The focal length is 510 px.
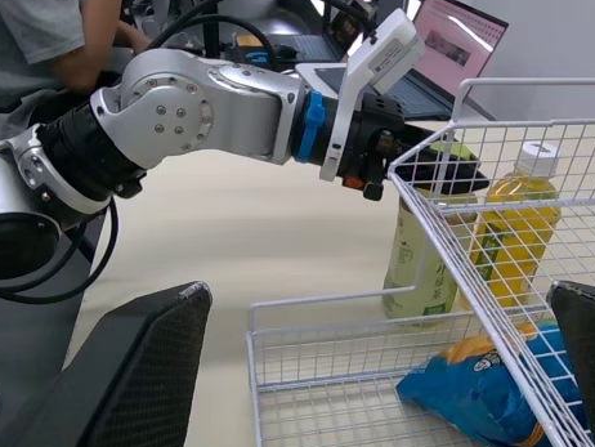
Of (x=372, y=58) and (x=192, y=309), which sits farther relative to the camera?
(x=372, y=58)

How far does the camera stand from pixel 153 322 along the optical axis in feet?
0.25

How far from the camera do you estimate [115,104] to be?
33.1 centimetres

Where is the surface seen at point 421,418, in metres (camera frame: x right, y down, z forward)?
(0.083, 0.131, 0.327)

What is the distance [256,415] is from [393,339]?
0.492 feet

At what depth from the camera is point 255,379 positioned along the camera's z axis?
0.32 metres

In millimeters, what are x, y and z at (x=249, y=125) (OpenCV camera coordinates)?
(-31, -64, 337)

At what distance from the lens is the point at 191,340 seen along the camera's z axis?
0.09 meters

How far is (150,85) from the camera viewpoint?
311mm

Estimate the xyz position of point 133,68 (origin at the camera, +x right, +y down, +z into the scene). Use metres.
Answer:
(-0.099, -0.094, 0.322)

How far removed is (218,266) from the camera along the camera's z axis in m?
0.46

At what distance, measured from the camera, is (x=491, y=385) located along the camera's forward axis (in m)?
0.23

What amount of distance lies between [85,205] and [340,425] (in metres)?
0.22

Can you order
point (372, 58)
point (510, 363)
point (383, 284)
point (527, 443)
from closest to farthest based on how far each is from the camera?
point (510, 363)
point (527, 443)
point (372, 58)
point (383, 284)

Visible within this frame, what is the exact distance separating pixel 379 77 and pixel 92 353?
28.3cm

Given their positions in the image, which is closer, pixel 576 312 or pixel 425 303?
pixel 576 312

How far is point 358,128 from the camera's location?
0.33 m

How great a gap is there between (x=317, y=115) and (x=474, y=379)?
18.8 centimetres

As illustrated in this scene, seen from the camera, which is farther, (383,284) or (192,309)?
(383,284)

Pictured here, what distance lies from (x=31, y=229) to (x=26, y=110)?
0.80 m

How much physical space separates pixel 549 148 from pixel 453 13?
0.90 meters

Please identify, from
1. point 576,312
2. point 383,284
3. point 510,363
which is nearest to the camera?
point 576,312

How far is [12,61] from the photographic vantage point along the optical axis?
0.99 m
